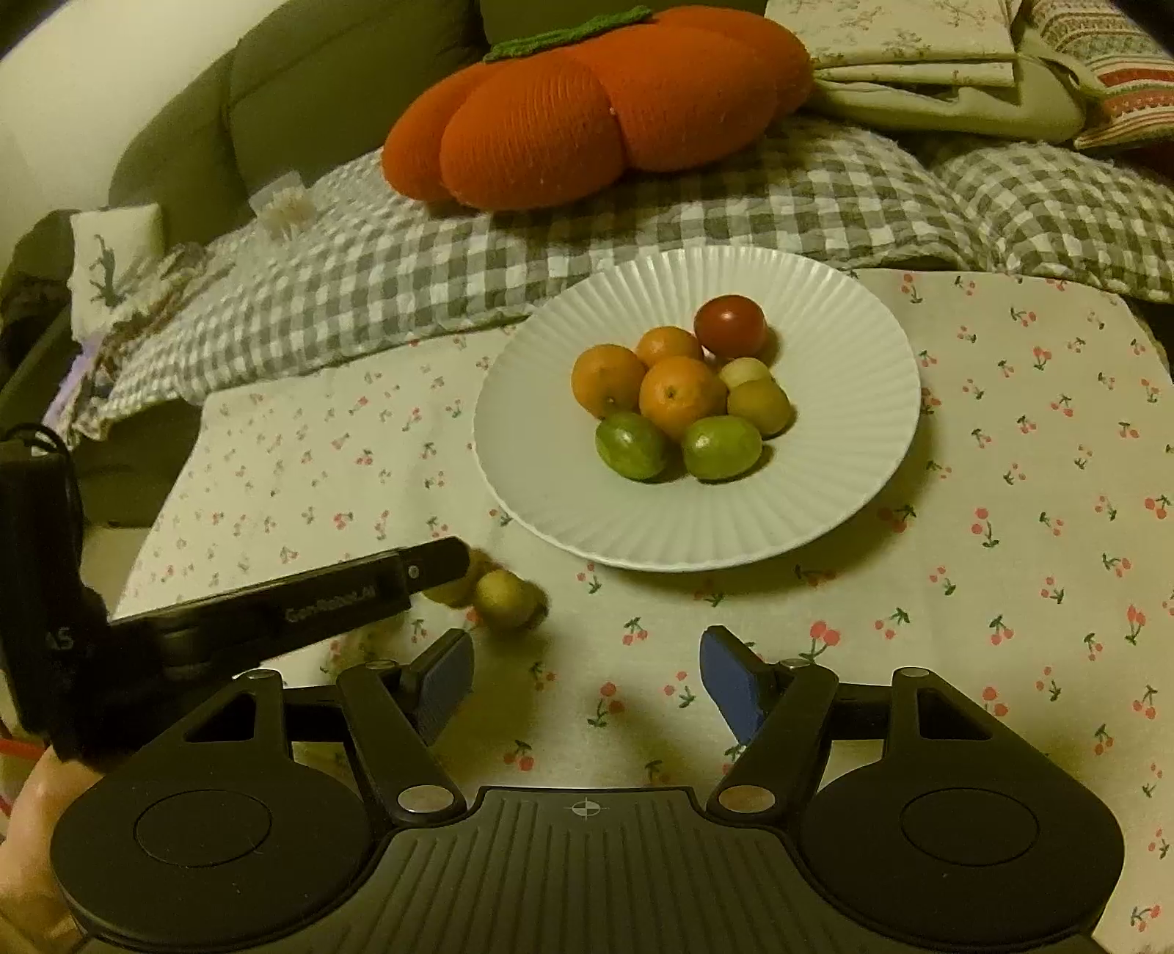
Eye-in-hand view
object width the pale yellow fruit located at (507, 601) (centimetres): 2.8
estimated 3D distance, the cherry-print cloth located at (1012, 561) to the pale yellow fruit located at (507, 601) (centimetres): 22.0
